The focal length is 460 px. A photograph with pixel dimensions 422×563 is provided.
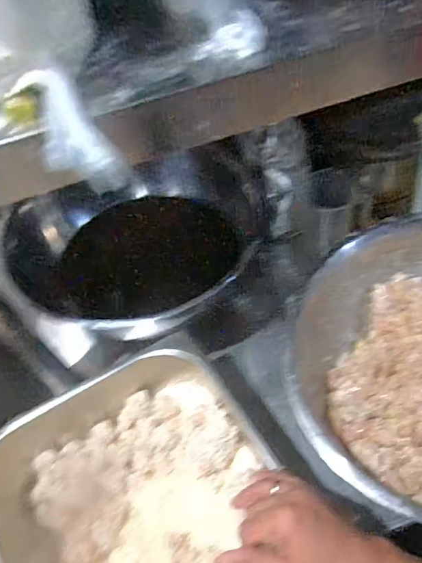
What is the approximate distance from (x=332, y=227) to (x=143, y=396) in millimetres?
348

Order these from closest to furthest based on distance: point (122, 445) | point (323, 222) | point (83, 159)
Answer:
point (83, 159)
point (122, 445)
point (323, 222)

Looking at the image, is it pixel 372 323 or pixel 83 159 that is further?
pixel 372 323

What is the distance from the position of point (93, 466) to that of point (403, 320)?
0.39 meters

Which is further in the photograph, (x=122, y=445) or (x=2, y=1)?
(x=122, y=445)

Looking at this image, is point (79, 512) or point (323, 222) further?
point (323, 222)

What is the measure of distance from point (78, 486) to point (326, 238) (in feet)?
1.49

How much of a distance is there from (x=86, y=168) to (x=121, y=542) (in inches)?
13.96

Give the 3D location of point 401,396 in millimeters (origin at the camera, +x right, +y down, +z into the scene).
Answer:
(203, 121, 451)

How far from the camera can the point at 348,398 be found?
467mm

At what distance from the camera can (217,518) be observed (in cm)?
43.2

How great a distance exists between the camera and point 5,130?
0.41m

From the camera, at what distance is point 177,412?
20.58 inches

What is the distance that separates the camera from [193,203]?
2.318 feet

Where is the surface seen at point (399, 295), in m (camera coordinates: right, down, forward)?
(0.225, 0.018, 0.531)

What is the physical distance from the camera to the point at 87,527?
1.528ft

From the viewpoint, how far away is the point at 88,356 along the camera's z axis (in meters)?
0.65

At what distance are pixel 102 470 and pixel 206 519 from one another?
127 millimetres

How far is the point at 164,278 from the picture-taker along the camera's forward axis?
72.1 cm

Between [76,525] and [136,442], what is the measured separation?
0.10m

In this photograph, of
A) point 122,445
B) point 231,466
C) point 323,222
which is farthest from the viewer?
point 323,222

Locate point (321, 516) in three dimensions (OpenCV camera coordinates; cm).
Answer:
(8.3, 17.8, 31.2)

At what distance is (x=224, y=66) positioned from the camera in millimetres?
417
